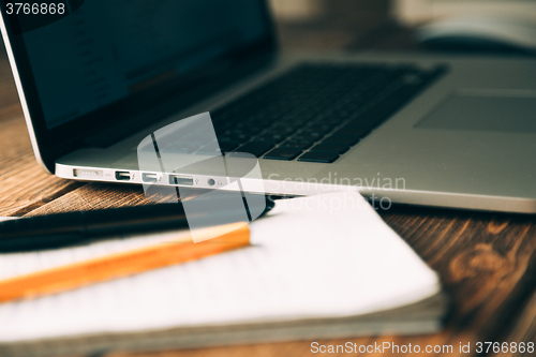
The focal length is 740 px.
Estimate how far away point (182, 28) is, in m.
0.523
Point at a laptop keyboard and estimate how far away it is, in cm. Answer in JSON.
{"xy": [316, 110], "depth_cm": 48.1}
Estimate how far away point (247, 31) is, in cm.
60.8
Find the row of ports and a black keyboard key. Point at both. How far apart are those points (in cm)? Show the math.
Row of ports: pixel (157, 177), depth ≈ 39.6 cm
Black keyboard key: pixel (387, 106), depth ≈ 46.9 cm
Gap in the image plane ≈ 14.3 cm
Depth gap = 46.9 - 39.6 = 7.3 cm
Total distance = √(gap in the image plane² + depth gap²) = √(14.3² + 7.3²) = 16.1 cm
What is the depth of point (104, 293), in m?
0.311
